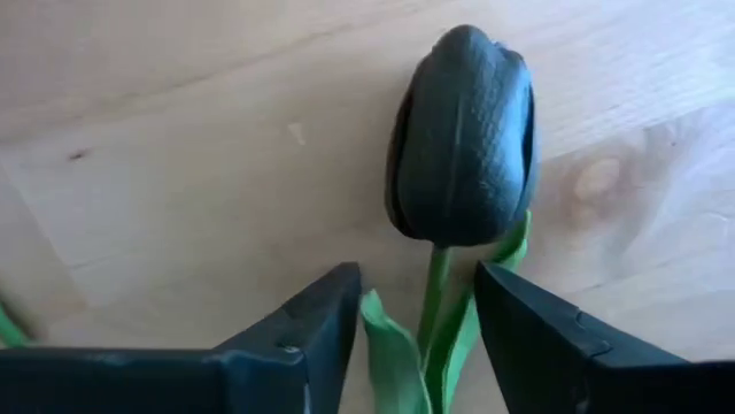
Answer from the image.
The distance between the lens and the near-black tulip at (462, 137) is 69 mm.
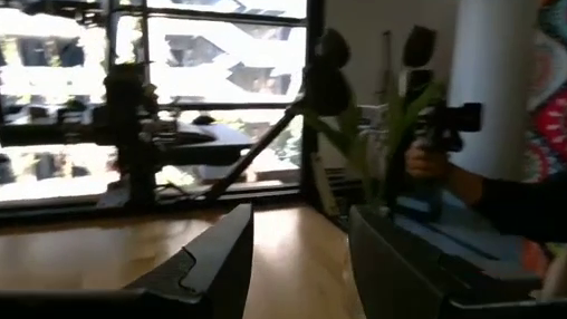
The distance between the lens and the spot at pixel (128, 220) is 685 mm.
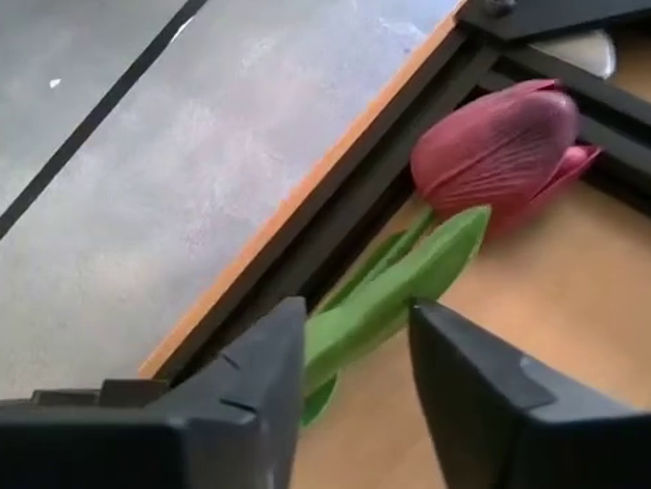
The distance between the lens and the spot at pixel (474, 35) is 158 mm.
